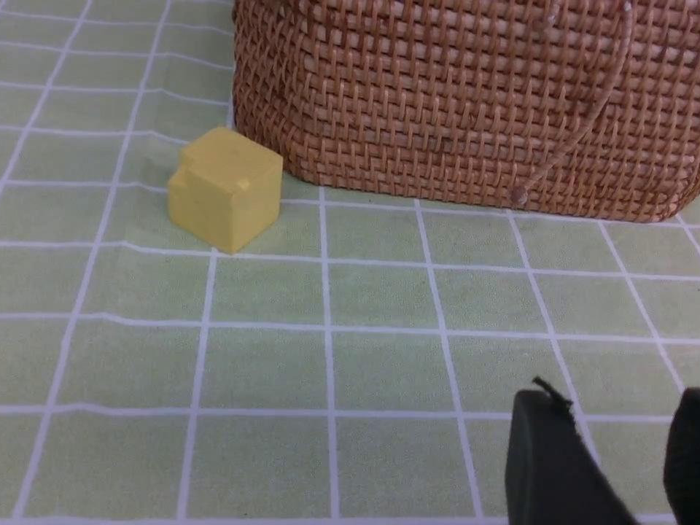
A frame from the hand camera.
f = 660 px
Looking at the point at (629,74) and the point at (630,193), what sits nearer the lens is the point at (629,74).
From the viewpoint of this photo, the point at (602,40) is 0.271 m away.
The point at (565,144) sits 0.304 m from the camera.
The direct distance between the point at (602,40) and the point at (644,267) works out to 0.113 m.
